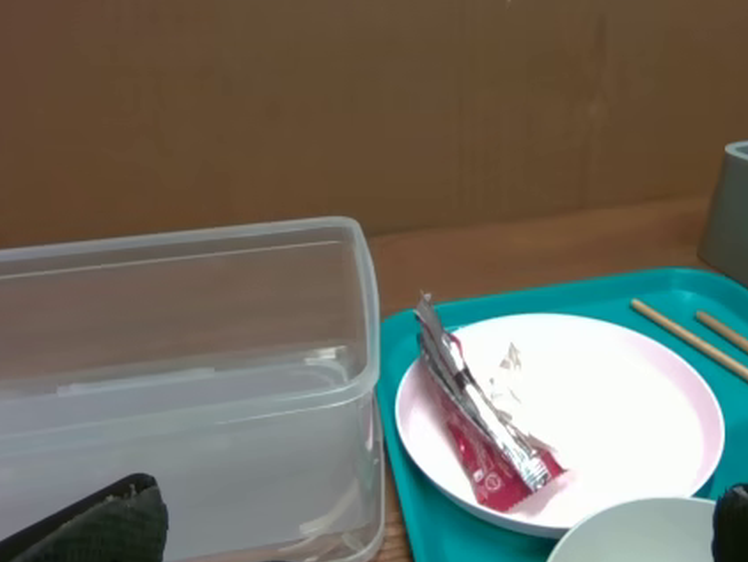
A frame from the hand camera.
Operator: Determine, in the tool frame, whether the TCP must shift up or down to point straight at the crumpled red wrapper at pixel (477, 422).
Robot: down
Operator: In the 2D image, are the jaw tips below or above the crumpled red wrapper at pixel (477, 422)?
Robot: below
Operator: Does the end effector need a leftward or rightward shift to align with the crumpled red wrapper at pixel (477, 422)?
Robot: right
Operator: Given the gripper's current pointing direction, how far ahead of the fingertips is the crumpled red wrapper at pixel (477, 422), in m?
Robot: 0.174 m
